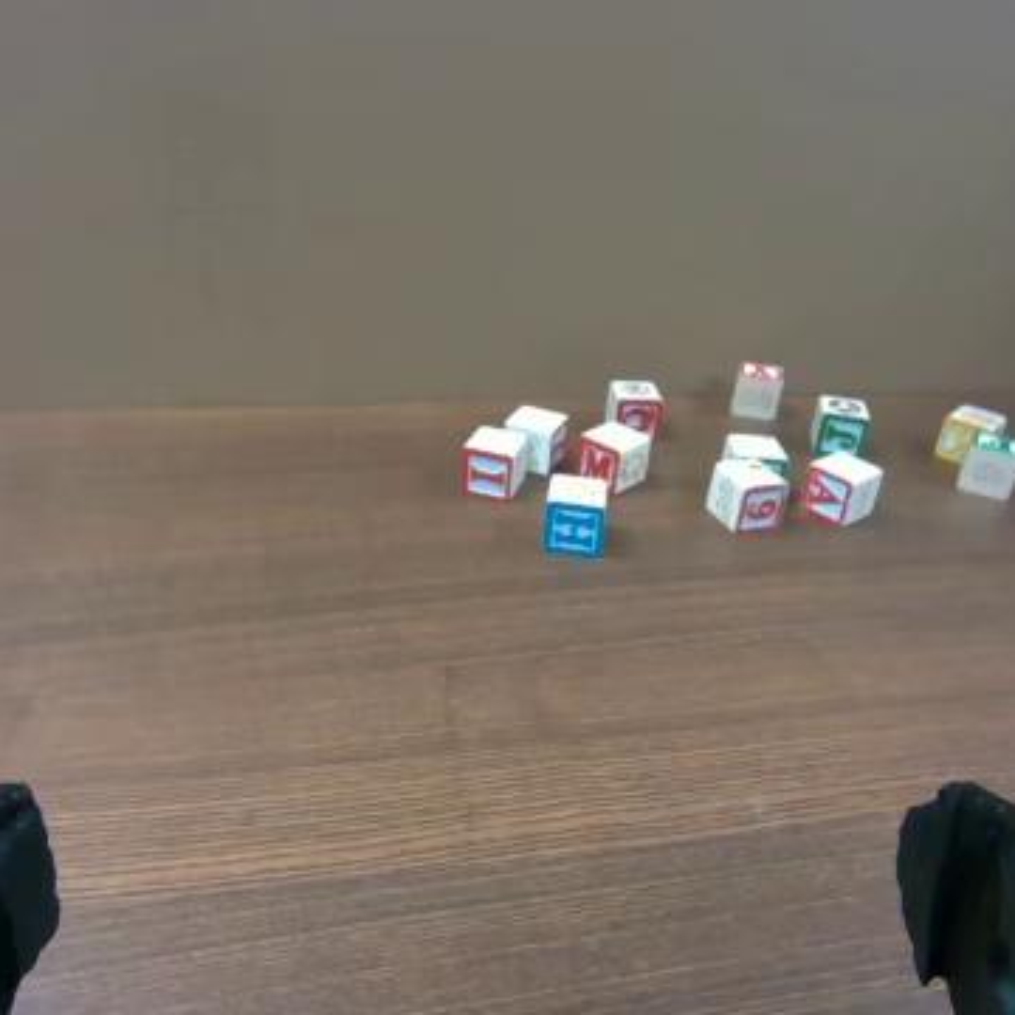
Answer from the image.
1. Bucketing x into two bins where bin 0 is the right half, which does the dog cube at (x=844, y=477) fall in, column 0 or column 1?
column 0
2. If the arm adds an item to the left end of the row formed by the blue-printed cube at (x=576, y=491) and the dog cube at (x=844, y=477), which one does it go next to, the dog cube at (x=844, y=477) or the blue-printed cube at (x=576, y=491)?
the blue-printed cube
